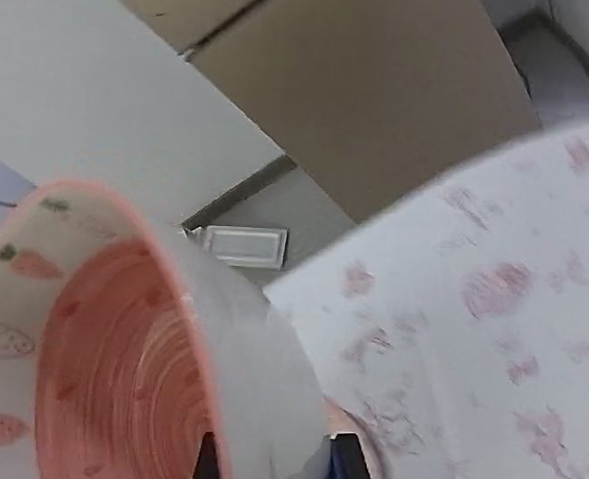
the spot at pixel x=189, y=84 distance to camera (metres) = 1.55
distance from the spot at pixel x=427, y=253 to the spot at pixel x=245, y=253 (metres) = 1.26
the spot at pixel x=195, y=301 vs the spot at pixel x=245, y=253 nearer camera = spot at pixel x=195, y=301
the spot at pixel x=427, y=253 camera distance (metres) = 0.36
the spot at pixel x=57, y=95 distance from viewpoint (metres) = 1.51
